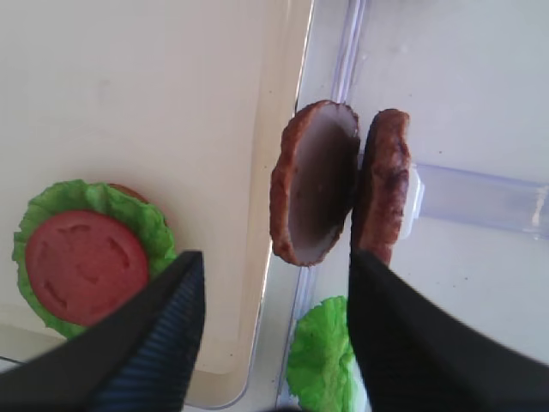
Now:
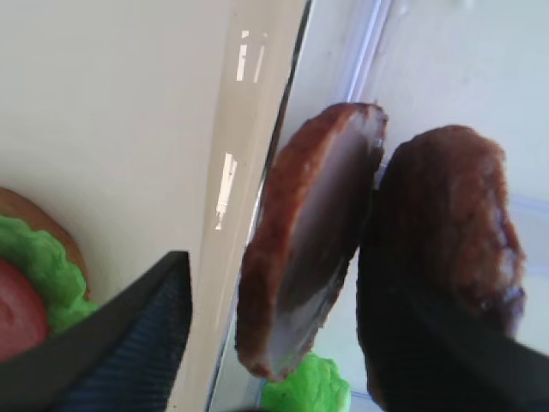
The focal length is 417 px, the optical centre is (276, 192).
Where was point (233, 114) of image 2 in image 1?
[266, 127]
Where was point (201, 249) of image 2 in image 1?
[247, 222]
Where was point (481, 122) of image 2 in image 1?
[424, 120]
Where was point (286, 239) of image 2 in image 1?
[292, 158]
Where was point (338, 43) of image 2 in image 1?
[327, 79]
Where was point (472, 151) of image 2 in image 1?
[392, 115]
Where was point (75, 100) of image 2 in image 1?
[171, 126]
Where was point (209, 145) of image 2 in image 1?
[251, 148]
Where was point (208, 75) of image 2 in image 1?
[249, 104]
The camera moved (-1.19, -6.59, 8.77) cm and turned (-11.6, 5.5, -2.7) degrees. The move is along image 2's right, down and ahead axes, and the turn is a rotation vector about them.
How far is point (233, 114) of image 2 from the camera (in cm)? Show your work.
In image 1: (266, 127)
Lens distortion: small
Without the rotation = (266, 127) rotated by (11.6, -5.5, 2.7) degrees = (229, 34)
Shift in y = 34 - 114 = -80 px
Pixels from centre = 34 - 192 = -158 px
Depth = (focal length * move down - pixels from centre * move ahead) / shift = (417 * (-6.59) - (-158) * 8.77) / (-80) = (-2748.03 - (-1385.66)) / (-80) = -1362.37 / (-80) = 17.0 cm
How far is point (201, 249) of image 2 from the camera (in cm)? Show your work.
In image 1: (247, 222)
Lens distortion: small
Without the rotation = (247, 222) rotated by (11.6, -5.5, 2.7) degrees = (207, 135)
Shift in y = 135 - 249 = -114 px
Pixels from centre = 135 - 192 = -57 px
Depth = (focal length * move down - pixels from centre * move ahead) / shift = (417 * (-6.59) - (-57) * 8.77) / (-114) = (-2748.03 - (-499.89)) / (-114) = -2248.14 / (-114) = 19.7 cm
